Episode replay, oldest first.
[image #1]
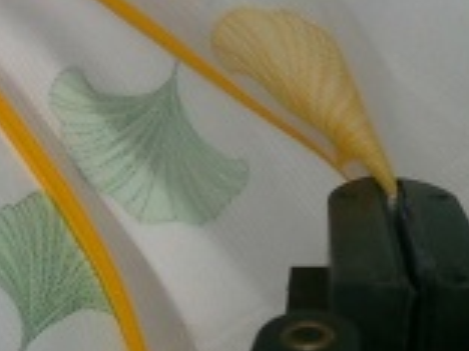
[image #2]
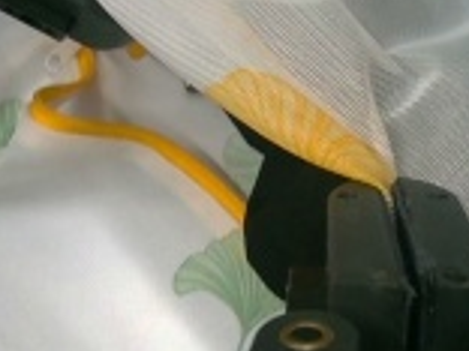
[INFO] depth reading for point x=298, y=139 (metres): 0.141
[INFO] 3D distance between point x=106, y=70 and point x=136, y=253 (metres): 0.075
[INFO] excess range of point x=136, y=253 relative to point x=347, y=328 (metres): 0.148
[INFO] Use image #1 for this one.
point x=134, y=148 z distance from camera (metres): 0.160
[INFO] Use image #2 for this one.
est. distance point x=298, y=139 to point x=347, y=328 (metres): 0.075
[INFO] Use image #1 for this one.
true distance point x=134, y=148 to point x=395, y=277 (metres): 0.094
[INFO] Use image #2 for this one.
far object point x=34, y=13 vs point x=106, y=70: point x=106, y=70
